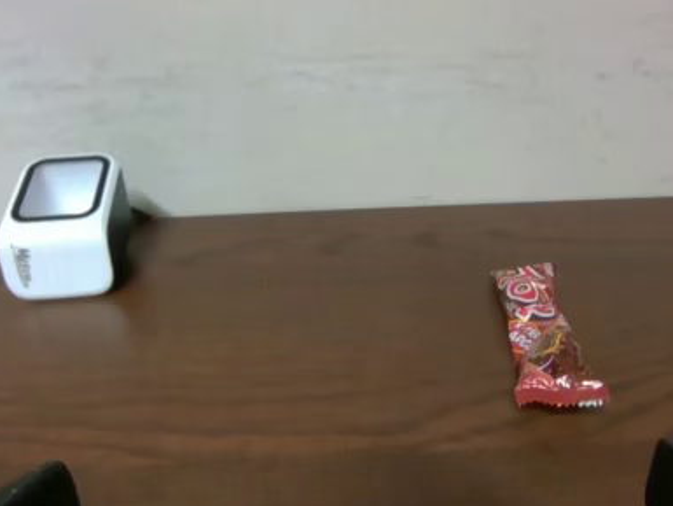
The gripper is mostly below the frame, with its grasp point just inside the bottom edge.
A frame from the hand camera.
> Where does the red candy bar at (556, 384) sit, left or right, with respect to the gripper?
right
> Give the along-axis distance from the fingertip plane to the red candy bar. Round it.
roughly 8in
